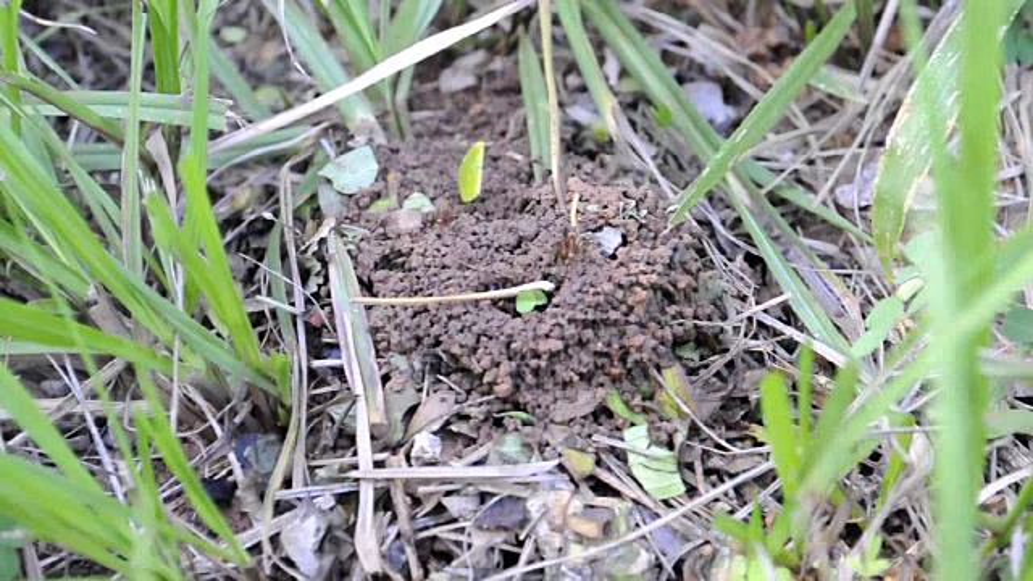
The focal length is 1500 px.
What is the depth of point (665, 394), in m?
0.374
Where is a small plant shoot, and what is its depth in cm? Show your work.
Location: (472, 173)
Edge pixels: (465, 202), (476, 142)
Apparent span = √((476 - 465)² + (202 - 142)²) = 61 px
True span ≈ 1.7 cm
Distance from the camera = focal length × true span / apparent span = 1500 × 1.7 / 61 = 41.8 cm
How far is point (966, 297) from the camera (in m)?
0.304
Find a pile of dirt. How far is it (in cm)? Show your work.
Location: (530, 249)
Edge pixels: (342, 217), (720, 342)
Apparent span = √((720 - 342)² + (342 - 217)²) = 398 px
True span ≈ 10.1 cm
Distance from the camera = focal length × true span / apparent span = 1500 × 10.1 / 398 = 38.1 cm
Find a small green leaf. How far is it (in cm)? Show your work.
Location: (652, 465)
Edge pixels: (628, 428), (673, 496)
Apparent span = √((673 - 628)² + (496 - 428)²) = 82 px
True span ≈ 2.0 cm
Distance from the camera = focal length × true span / apparent span = 1500 × 2.0 / 82 = 36.6 cm
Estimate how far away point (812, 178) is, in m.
0.434
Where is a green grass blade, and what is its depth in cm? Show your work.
Location: (188, 473)
Edge pixels: (138, 370), (241, 564)
Apparent span = √((241 - 138)² + (564 - 370)²) = 220 px
True span ≈ 4.7 cm
Distance from the camera = focal length × true span / apparent span = 1500 × 4.7 / 220 = 32.0 cm
